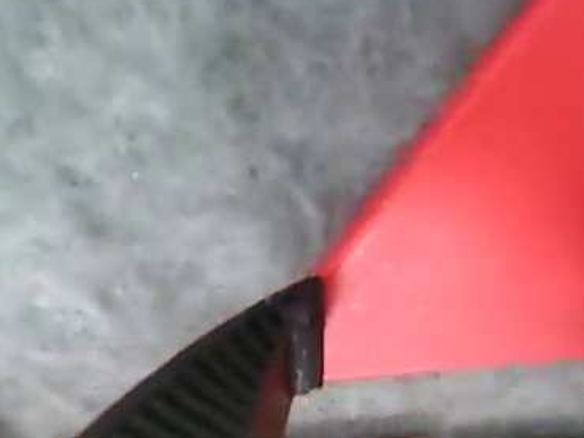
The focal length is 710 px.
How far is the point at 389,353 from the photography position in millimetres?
125

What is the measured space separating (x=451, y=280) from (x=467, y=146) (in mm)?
24

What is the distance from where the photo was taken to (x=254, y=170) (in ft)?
0.399

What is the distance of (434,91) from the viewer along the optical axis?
110mm

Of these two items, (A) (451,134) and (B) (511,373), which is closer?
(A) (451,134)

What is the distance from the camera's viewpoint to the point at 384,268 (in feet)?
0.389

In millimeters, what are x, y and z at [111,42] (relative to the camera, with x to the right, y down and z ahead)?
(-28, -28, 114)

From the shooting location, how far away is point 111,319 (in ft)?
0.461

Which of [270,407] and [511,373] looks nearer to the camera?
[270,407]

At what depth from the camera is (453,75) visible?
0.357 ft

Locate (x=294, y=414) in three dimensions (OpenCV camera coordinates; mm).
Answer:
(1, 39, 146)

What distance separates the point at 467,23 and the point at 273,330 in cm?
5.6

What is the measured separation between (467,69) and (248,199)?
0.141ft

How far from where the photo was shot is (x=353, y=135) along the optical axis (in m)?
0.116

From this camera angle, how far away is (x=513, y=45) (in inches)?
3.92

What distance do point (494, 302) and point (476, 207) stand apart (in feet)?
0.059

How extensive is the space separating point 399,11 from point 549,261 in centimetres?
4.6

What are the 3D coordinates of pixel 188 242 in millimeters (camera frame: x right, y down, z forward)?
(-18, 4, 130)

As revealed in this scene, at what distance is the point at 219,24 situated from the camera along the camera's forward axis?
0.363ft

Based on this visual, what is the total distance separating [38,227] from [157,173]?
25 millimetres
